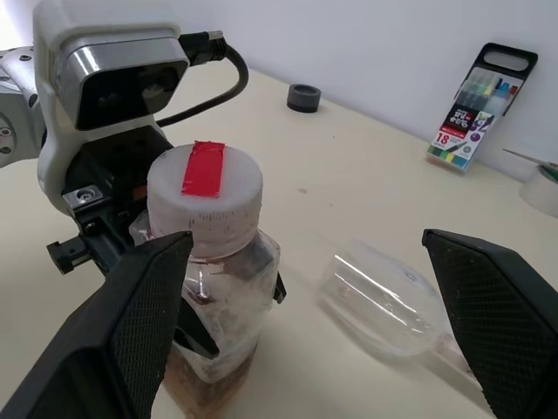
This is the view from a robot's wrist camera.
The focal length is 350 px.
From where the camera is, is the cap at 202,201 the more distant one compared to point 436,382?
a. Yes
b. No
b.

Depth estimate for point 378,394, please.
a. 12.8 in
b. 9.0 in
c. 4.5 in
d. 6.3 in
b.

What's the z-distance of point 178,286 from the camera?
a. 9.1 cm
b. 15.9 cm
a.

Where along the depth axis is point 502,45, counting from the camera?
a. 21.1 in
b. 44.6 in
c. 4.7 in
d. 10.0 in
a.

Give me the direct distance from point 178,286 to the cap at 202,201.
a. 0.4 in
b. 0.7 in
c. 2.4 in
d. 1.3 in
d.

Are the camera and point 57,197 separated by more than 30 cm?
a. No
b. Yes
a.

